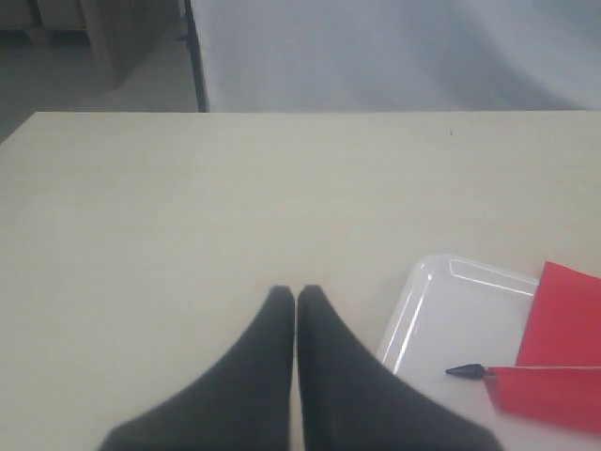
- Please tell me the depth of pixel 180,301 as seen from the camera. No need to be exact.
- The camera's distance to pixel 180,301 comes out to 367 mm.
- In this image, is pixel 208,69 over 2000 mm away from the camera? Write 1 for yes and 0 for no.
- 0
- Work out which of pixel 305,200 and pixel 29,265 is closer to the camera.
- Of pixel 29,265 and pixel 305,200, the one nearer the lens is pixel 29,265.
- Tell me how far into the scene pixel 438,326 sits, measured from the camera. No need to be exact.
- From the lens, pixel 438,326 is about 344 mm away.
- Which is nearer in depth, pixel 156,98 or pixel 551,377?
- Of pixel 551,377 and pixel 156,98, the one nearer the lens is pixel 551,377.
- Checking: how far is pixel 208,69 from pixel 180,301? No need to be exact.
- A string stretched from pixel 208,69 to pixel 180,301 would measure 575 mm.
